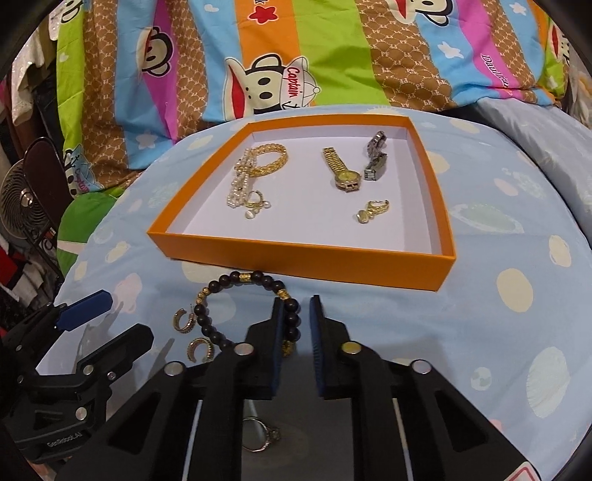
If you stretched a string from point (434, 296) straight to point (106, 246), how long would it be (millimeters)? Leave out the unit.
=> 349
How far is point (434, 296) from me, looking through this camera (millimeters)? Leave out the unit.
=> 113
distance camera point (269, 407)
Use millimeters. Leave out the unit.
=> 95
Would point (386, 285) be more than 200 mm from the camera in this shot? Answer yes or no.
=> No
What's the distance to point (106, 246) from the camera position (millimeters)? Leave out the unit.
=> 223
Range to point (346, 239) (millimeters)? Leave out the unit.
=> 153
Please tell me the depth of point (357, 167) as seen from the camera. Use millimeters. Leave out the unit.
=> 206
